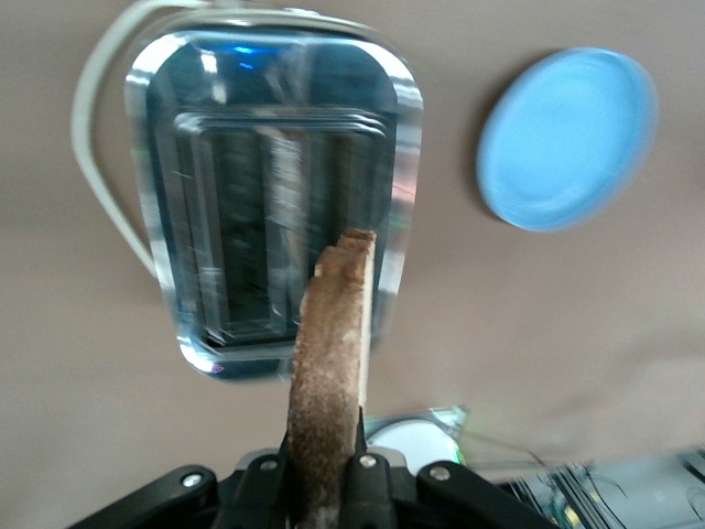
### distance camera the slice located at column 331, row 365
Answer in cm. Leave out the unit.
11.9

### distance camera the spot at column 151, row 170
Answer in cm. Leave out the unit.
21.9

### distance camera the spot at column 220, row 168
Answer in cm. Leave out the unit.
22.6

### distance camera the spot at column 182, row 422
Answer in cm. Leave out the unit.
58.1

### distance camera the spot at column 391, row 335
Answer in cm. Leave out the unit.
58.2

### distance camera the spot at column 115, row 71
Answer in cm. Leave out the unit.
34.4

